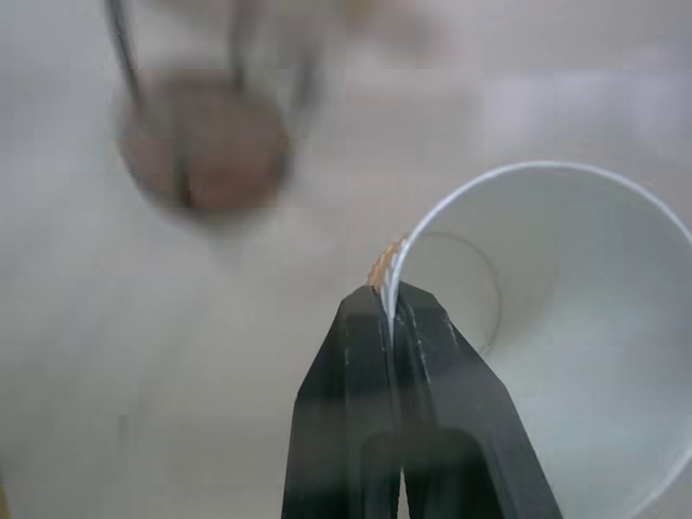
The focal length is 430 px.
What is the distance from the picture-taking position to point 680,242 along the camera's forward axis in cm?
8.7

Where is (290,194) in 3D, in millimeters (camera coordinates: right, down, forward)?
(-32, -42, 275)

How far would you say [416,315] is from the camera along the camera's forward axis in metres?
0.07

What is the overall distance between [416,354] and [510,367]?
0.290 feet

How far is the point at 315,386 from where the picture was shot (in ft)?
0.22

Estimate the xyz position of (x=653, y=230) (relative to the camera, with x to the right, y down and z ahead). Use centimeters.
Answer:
(6.6, -0.6, 8.9)

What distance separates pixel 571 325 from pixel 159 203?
0.736 feet

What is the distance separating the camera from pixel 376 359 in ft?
0.22

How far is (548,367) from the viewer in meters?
0.13

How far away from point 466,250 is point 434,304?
0.242 ft

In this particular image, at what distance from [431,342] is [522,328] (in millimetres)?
90

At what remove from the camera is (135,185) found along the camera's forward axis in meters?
0.25

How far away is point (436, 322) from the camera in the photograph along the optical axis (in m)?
0.07

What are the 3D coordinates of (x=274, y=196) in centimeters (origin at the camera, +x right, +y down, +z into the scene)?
(-4.2, -4.0, 27.2)

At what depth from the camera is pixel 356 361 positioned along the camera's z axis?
0.218 feet

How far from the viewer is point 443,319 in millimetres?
74

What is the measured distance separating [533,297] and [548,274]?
1.2 centimetres
